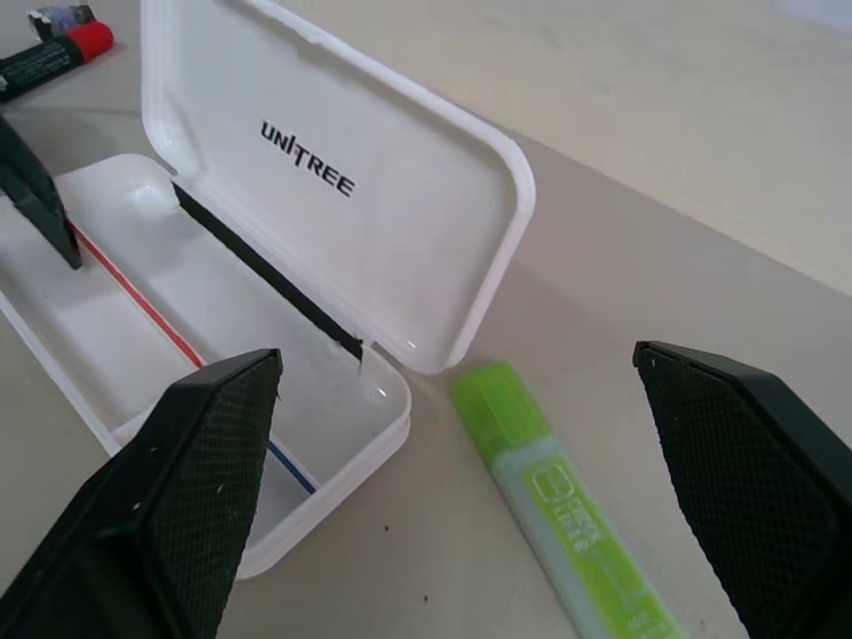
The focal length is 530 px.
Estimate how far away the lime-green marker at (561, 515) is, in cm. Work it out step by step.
Physical span ≈ 2.5 cm
Endpoints: (526, 538), (590, 497)
Span in the image = √((590 - 526)² + (538 - 497)²) = 76 px
Depth = focal length · physical span / span in the image = 530 · 2.5 / 76 = 17.4 cm
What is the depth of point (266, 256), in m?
0.223
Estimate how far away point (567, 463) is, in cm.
18.1
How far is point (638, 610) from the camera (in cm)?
15.5
